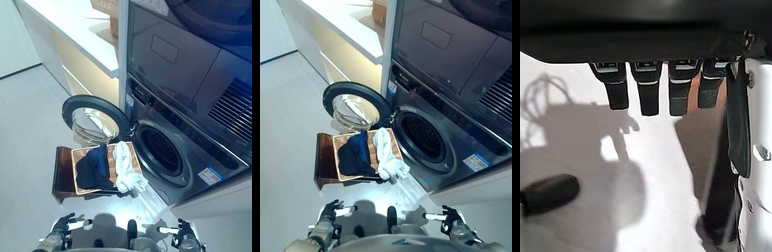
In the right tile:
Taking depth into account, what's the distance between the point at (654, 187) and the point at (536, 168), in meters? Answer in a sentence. Measured in 3D, the distance from the point at (654, 187) to the point at (536, 168) is 0.249 meters.
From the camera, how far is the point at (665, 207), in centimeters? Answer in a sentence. The range from the camera to the point at (665, 207) is 60.3 centimeters.
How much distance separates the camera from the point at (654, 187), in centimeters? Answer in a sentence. The point at (654, 187) appears at a camera distance of 60.2 centimeters.
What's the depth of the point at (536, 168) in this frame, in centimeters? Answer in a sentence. The depth of the point at (536, 168) is 55.0 centimeters.
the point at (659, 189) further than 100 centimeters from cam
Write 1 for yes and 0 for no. 0
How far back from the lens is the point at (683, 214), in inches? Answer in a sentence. From where the picture was taken, the point at (683, 214) is about 24.1 inches away.
